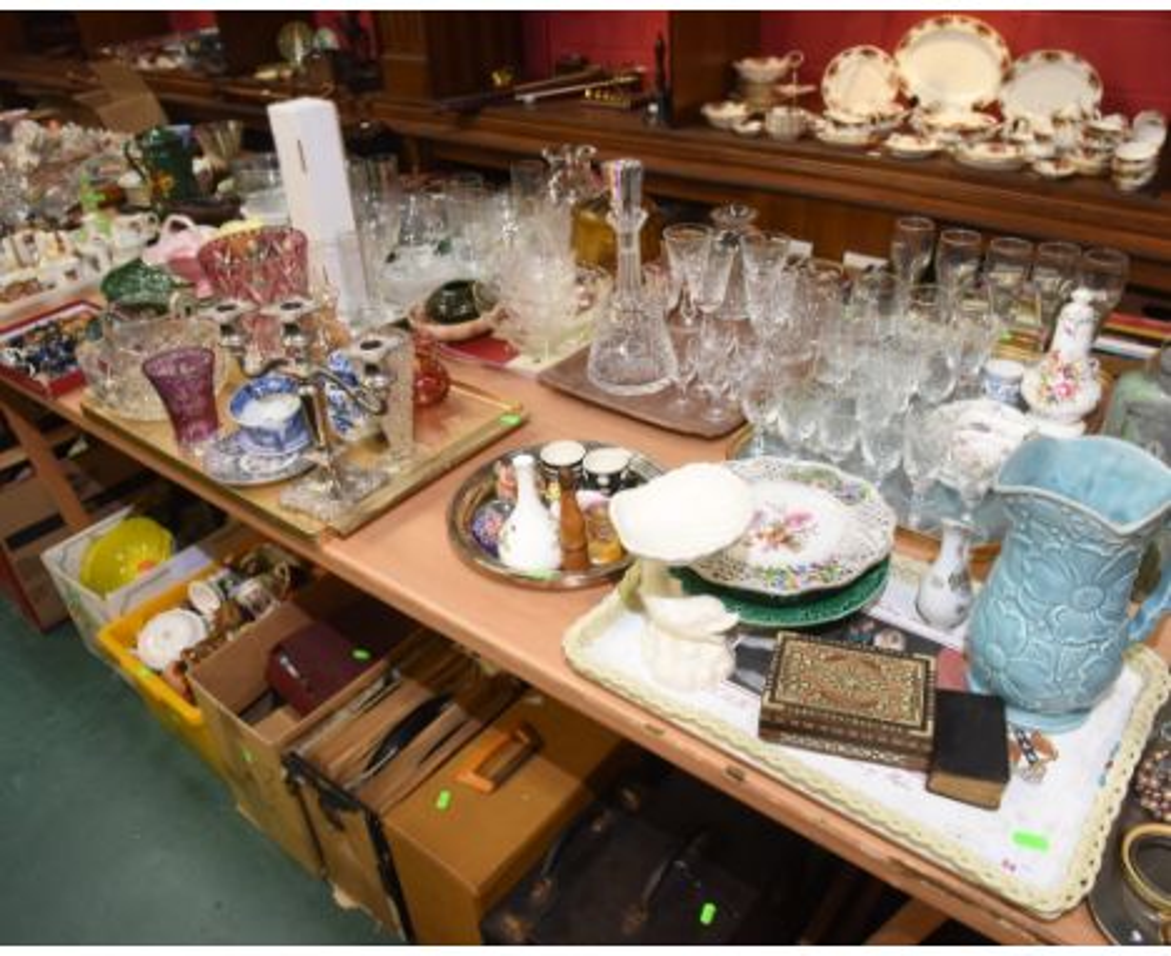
Of the decorative dinner plate at (791, 606) and the crystal decanter with stopper at (631, 304), the one farther from the camera is the crystal decanter with stopper.
Depth comparison of the round serving tray at (491, 564) and the cardboard box at (281, 724): the farther is the cardboard box.
The photo places the wooden tray at (429, 461) at a depth of 1.7 m.
The segment joining the decorative dinner plate at (791, 606) and the wooden tray at (429, 461) has a length of 0.5 m.
The 3D distance between the cardboard box at (281, 724) and the round serving tray at (491, 564) comes to 0.6 m.
